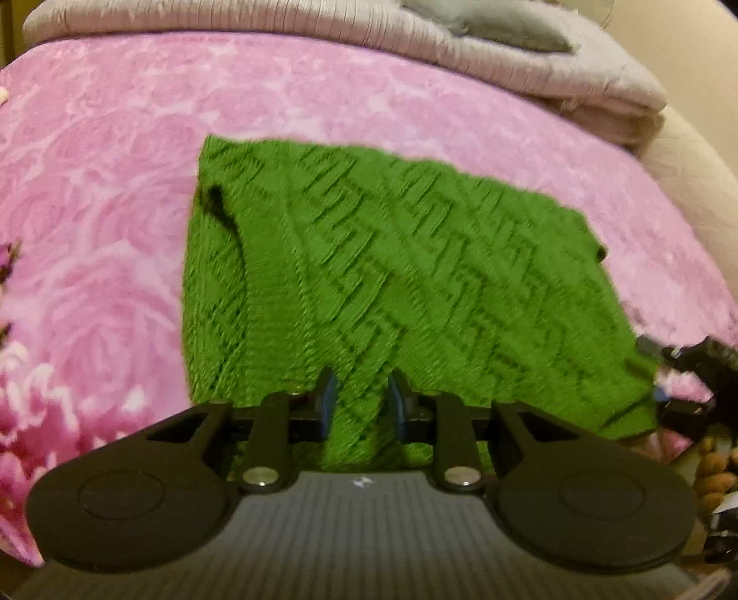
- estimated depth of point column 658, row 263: 0.439 m
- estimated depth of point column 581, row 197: 0.460 m
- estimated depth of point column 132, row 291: 0.176 m
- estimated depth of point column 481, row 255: 0.235 m
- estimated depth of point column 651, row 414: 0.207 m
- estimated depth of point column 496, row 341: 0.199 m
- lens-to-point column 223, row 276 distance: 0.184 m
